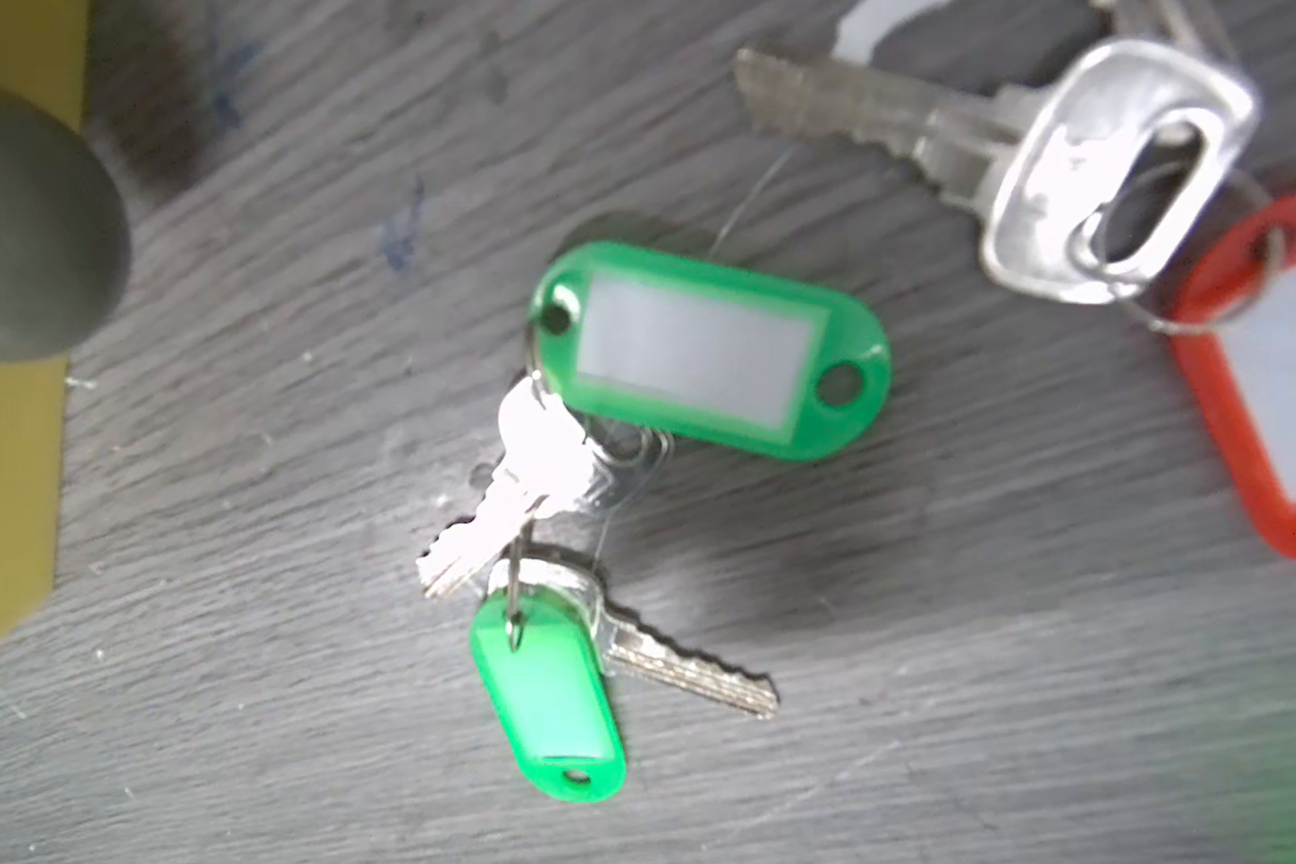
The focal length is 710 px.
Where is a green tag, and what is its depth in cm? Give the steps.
Position in the image: (685, 346)
Edges: (532, 314), (887, 391)
Span in the image = √((887 − 532)² + (391 − 314)²) = 363 px
True span ≈ 4.8 cm
Distance = focal length × true span ÷ span in the image = 710 × 4.8 ÷ 363 = 9.4 cm
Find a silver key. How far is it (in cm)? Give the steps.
Position in the image: (628, 646)
Edges: (519, 573), (763, 718)
Span in the image = √((763 − 519)² + (718 − 573)²) = 284 px
True span ≈ 4.9 cm
Distance = focal length × true span ÷ span in the image = 710 × 4.9 ÷ 284 = 12.3 cm
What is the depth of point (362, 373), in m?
0.11
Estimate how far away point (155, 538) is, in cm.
13.8
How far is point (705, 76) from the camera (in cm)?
8.3
